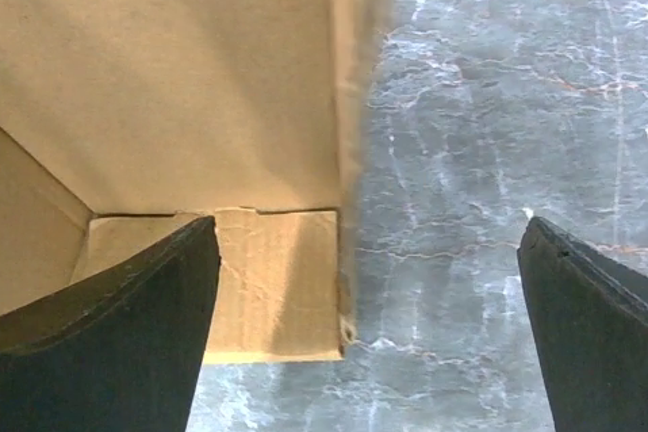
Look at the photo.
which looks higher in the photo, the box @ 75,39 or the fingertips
In the photo, the box @ 75,39 appears higher than the fingertips.
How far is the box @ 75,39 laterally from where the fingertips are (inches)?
For the box @ 75,39: 2.4 inches left.
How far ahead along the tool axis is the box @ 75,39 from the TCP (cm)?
Looks like 1.5 centimeters.
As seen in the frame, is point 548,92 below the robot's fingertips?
No.
